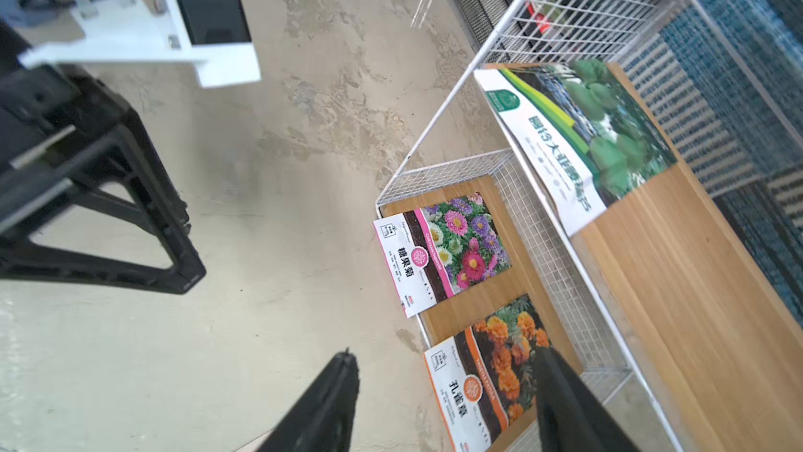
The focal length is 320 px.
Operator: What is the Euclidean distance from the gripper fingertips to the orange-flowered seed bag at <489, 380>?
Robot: 32.9cm
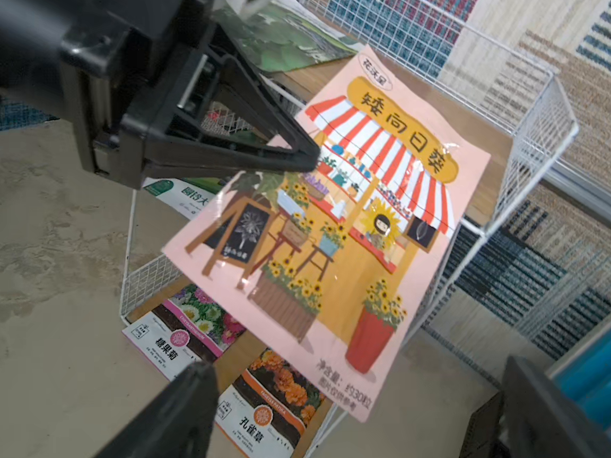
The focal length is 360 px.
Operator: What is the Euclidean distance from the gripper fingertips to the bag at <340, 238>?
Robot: 10.2cm
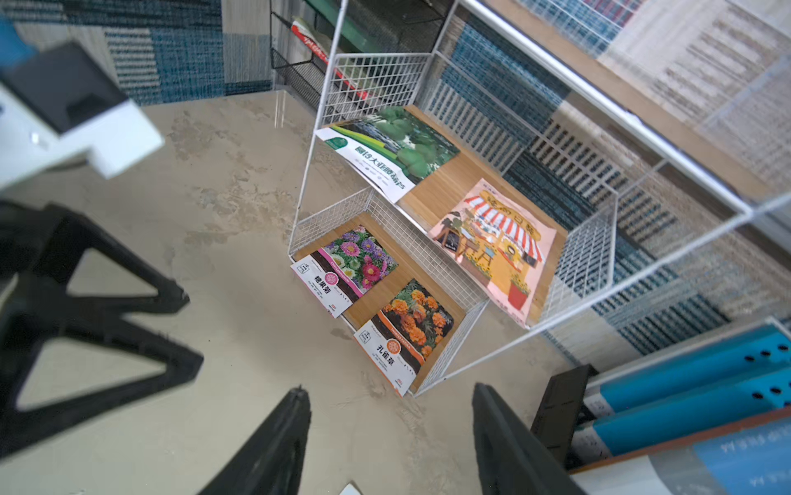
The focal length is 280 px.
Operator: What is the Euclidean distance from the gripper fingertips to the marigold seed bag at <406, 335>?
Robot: 39.2cm
